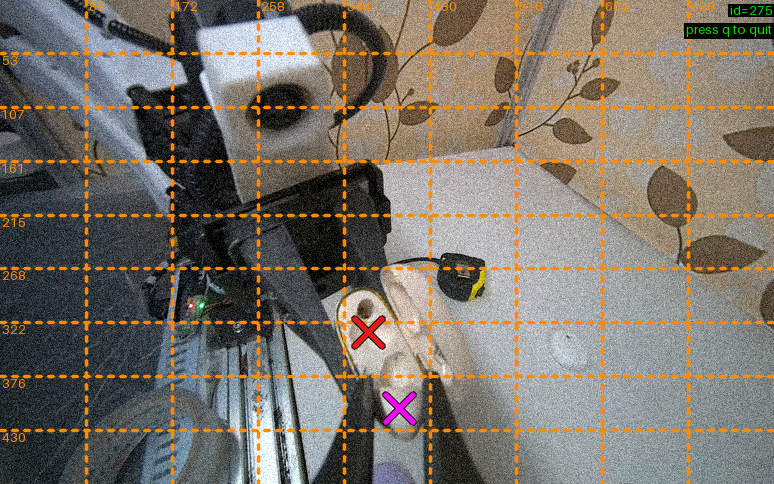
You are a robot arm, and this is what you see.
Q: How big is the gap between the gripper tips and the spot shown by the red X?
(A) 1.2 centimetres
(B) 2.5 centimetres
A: (B)
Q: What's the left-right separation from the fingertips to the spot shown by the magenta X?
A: right by 0.2 centimetres
